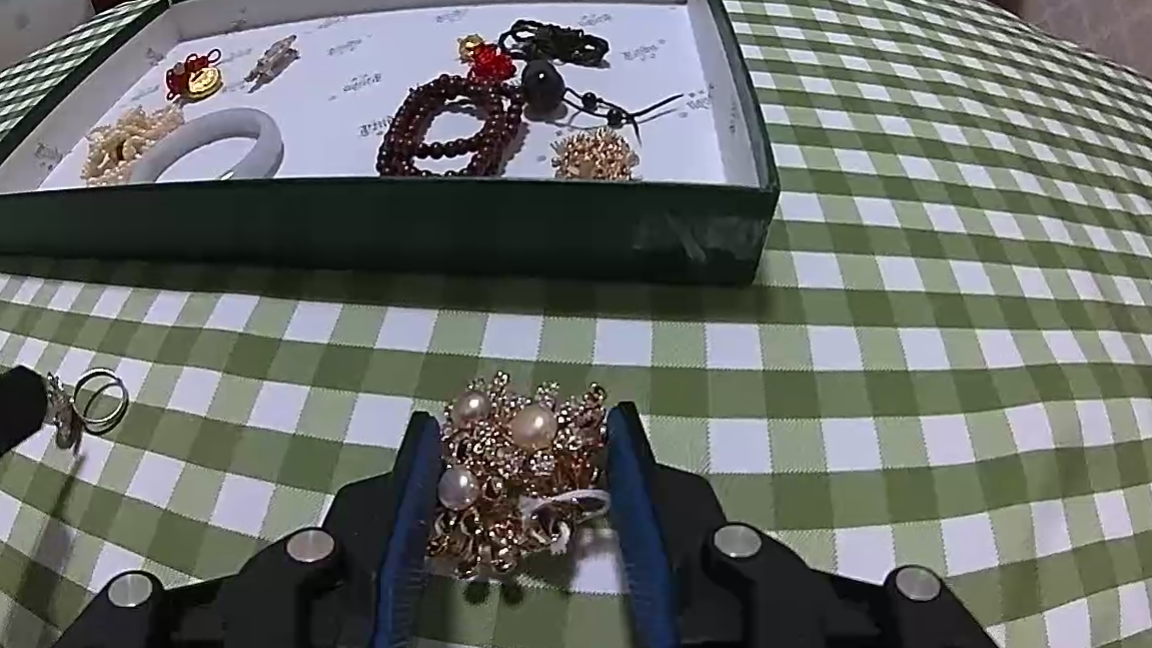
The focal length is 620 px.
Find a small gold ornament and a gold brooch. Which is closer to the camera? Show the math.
Small gold ornament: at (598, 158), depth ~ 19.5 cm
Gold brooch: at (519, 472), depth ~ 11.2 cm
Comparison: 11.2 < 19.5
Answer: gold brooch
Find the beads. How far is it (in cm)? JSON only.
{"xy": [453, 132], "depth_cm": 22.3}
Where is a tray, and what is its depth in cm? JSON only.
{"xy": [356, 231], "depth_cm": 16.4}
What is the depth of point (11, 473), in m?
0.133
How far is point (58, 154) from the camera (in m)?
0.253
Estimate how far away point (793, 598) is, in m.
0.062
